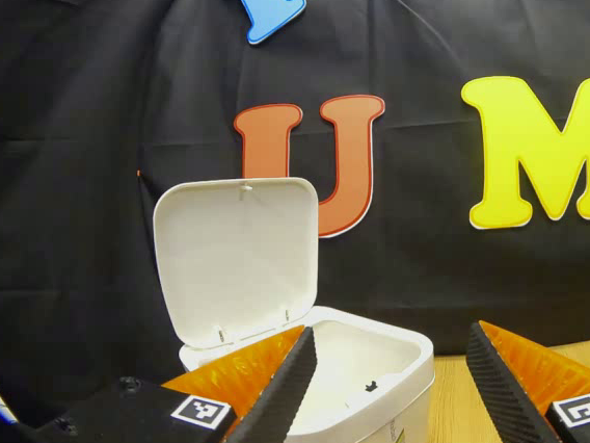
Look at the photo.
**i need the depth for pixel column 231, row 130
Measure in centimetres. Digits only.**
66.9

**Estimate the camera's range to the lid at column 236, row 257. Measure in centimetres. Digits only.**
32.4

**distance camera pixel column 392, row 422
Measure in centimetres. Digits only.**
23.4

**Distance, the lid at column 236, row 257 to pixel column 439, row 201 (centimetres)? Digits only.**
37.1

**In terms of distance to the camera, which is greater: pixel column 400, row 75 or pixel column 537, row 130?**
pixel column 400, row 75

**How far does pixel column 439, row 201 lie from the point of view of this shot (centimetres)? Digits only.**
52.3

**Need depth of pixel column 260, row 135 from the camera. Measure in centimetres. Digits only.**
64.5

